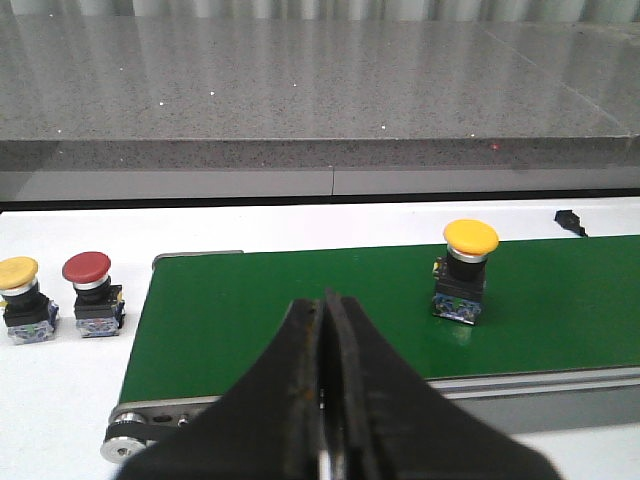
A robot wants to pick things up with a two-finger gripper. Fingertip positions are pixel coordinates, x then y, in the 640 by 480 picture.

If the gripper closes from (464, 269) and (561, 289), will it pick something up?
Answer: No

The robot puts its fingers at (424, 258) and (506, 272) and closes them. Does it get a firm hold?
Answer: Yes

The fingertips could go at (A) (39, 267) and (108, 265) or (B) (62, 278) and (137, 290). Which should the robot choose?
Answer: B

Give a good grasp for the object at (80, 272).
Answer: [[57, 302], [129, 279]]

